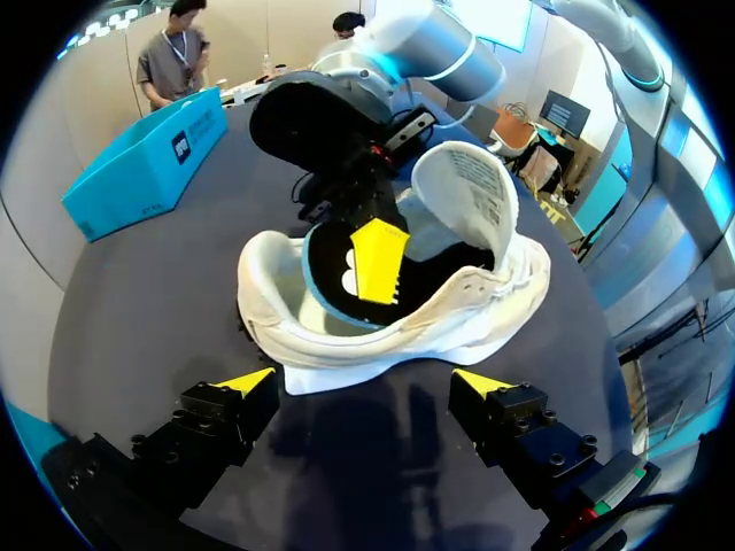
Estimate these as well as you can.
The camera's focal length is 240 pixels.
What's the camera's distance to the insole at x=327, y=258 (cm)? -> 11.4
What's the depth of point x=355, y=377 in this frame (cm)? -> 17.6
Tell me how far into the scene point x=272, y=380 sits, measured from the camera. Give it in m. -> 0.099
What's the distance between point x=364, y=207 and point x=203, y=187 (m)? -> 0.366
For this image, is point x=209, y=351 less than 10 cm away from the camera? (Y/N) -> N
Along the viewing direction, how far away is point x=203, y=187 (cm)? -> 33.0
